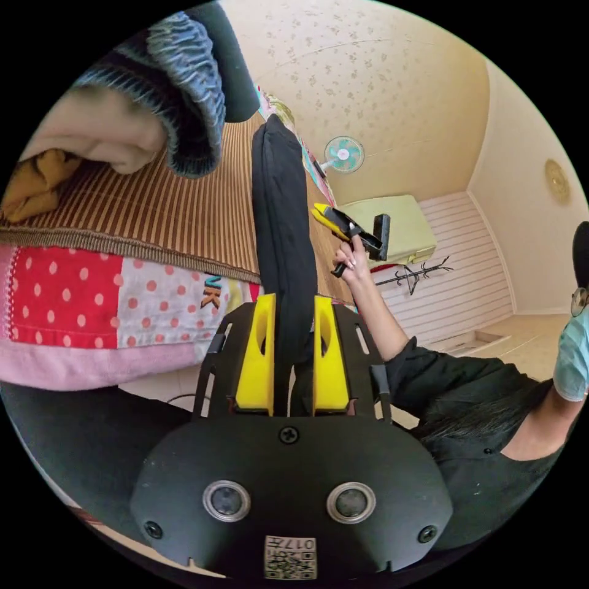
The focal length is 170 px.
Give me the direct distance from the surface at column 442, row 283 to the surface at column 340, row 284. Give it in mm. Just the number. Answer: 2565
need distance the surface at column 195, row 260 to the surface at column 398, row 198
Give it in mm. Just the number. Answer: 3098
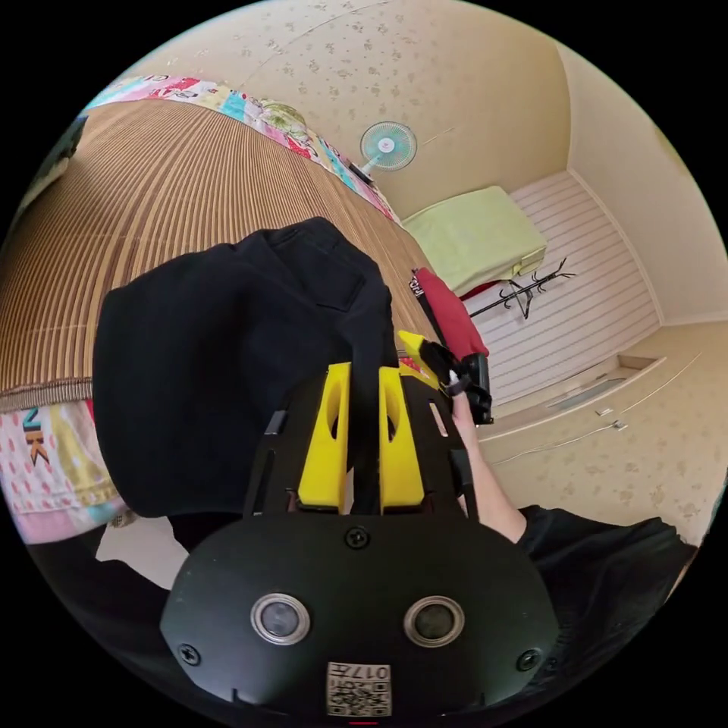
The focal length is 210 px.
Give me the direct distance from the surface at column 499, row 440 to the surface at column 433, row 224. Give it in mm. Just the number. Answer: 2253
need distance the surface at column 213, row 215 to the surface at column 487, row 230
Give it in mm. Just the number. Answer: 2473
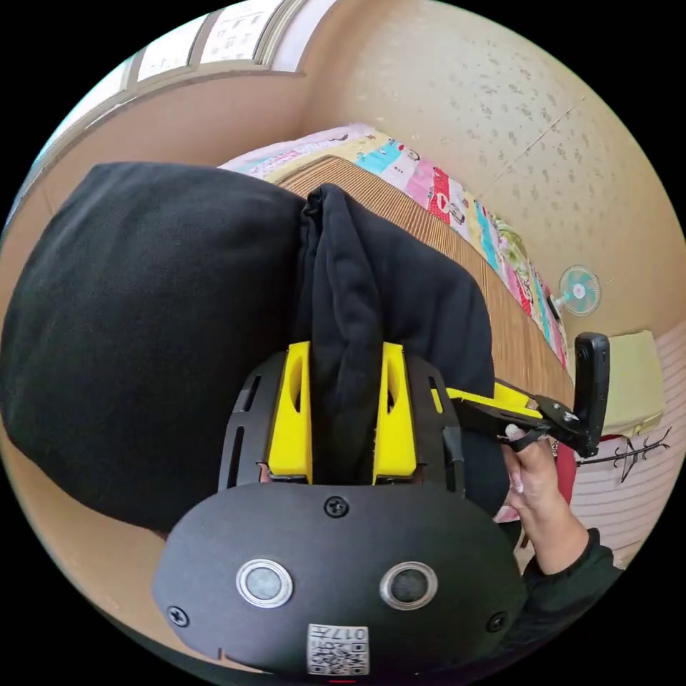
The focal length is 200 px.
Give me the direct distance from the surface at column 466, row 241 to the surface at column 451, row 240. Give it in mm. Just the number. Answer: 131
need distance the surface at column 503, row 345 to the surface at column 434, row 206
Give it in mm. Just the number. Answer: 597
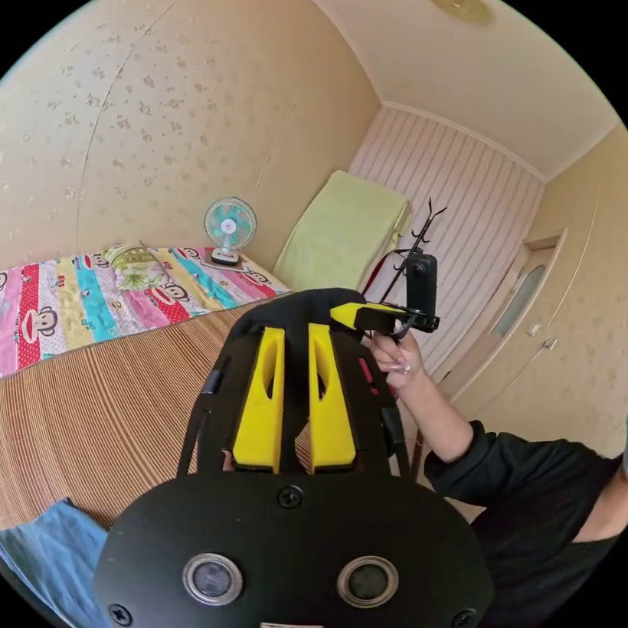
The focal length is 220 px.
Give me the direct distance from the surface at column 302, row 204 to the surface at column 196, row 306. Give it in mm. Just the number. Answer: 1900
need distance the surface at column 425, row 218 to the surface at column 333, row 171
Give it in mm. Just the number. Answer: 1250
